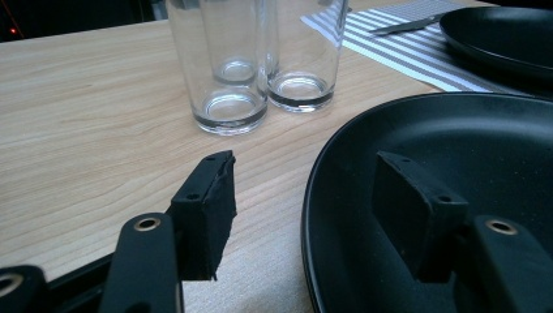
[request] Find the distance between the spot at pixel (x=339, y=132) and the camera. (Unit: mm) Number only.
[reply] 145
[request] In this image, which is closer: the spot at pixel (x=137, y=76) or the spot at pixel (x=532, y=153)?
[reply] spot at pixel (x=532, y=153)
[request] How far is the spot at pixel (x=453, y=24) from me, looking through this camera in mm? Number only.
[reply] 330
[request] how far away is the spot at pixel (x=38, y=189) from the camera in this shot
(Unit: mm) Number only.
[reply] 166
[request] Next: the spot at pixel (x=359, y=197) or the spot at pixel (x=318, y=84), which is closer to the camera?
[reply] spot at pixel (x=359, y=197)
